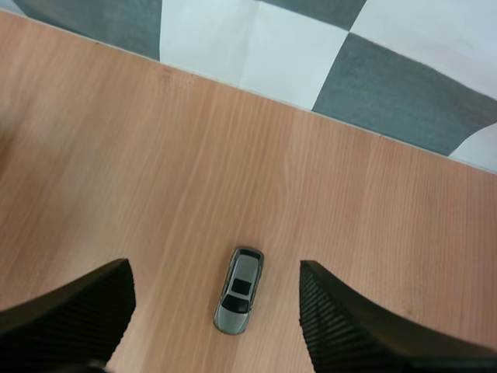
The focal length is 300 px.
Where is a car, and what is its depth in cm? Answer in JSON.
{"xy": [231, 316], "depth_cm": 22.7}
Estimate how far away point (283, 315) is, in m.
0.249
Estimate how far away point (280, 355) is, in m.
0.241
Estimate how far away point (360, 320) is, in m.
0.069
